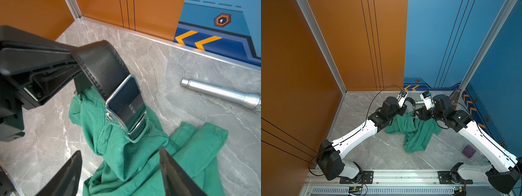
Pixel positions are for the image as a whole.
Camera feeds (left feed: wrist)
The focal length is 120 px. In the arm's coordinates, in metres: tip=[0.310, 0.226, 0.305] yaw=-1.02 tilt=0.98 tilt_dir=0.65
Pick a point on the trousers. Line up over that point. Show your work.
Trousers: pixel (138, 164)
Where the gripper would land: (135, 158)
Offset right in the picture ≈ 0.005 m
Offset up in the picture ≈ -0.010 m
Picture right, in the arm's axes = (cos(yaw), sin(yaw)) = (cos(-1.02), sin(-1.02)) = (0.523, -0.852)
Picture up, in the arm's axes = (-sin(yaw), cos(yaw)) = (0.852, 0.523)
Move = offset right × picture right + offset up × picture up = 0.005 × (0.523, -0.852) + (-0.010) × (0.852, 0.523) = (-0.006, -0.009) m
Target = tip + move = (0.310, 0.226) + (-0.006, -0.009) = (0.304, 0.217) m
Length of the move = √((-0.006)² + (-0.009)²) = 0.011 m
Lined up to begin with (within 0.02 m)? 0.011 < 0.02, so yes
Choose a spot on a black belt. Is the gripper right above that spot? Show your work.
Black belt: pixel (102, 64)
Where the gripper would land: (135, 158)
Offset right in the picture ≈ -0.015 m
Offset up in the picture ≈ 0.073 m
Picture right, in the arm's axes = (cos(yaw), sin(yaw)) = (cos(-1.02), sin(-1.02)) = (0.523, -0.852)
Picture up, in the arm's axes = (-sin(yaw), cos(yaw)) = (0.852, 0.523)
Move = offset right × picture right + offset up × picture up = -0.015 × (0.523, -0.852) + 0.073 × (0.852, 0.523) = (0.054, 0.051) m
Target = tip + move = (0.310, 0.226) + (0.054, 0.051) = (0.364, 0.277) m
Length of the move = √(0.054² + 0.051²) = 0.074 m
Lined up (within 0.02 m)? 0.074 ≥ 0.02, so no
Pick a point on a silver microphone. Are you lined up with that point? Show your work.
Silver microphone: pixel (224, 94)
Where the gripper would land: (135, 158)
Offset right in the picture ≈ 0.282 m
Offset up in the picture ≈ 0.166 m
Picture right, in the arm's axes = (cos(yaw), sin(yaw)) = (cos(-1.02), sin(-1.02)) = (0.523, -0.852)
Picture up, in the arm's axes = (-sin(yaw), cos(yaw)) = (0.852, 0.523)
Move = offset right × picture right + offset up × picture up = 0.282 × (0.523, -0.852) + 0.166 × (0.852, 0.523) = (0.289, -0.153) m
Target = tip + move = (0.310, 0.226) + (0.289, -0.153) = (0.599, 0.073) m
Length of the move = √(0.289² + (-0.153)²) = 0.327 m
Lined up (within 0.02 m)? 0.327 ≥ 0.02, so no
